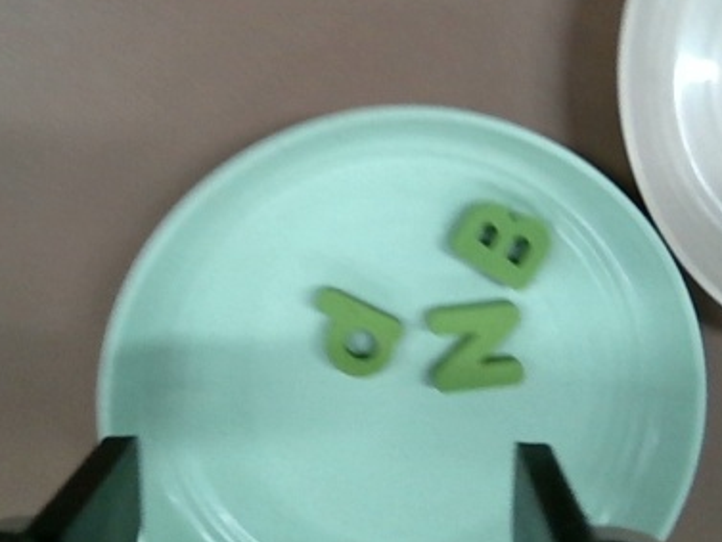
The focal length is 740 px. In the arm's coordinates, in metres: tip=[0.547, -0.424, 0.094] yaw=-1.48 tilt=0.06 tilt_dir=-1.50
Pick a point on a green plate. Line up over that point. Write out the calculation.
Green plate: at (234, 502)
Where the gripper would land: (329, 363)
Offset right in the picture ≈ -0.035 m
Offset up in the picture ≈ -0.049 m
Picture right, in the arm's axes = (cos(yaw), sin(yaw)) = (cos(-1.48), sin(-1.48)) = (0.091, -0.996)
Picture up, in the arm's axes = (-sin(yaw), cos(yaw)) = (0.996, 0.091)
Move = offset right × picture right + offset up × picture up = -0.035 × (0.091, -0.996) + (-0.049) × (0.996, 0.091) = (-0.052, 0.030) m
Goal = tip + move = (0.547, -0.424) + (-0.052, 0.030) = (0.495, -0.394) m
Length of the move = √((-0.052)² + 0.030²) = 0.060 m
Lined up before moving (within 0.02 m)? 0.060 ≥ 0.02, so no
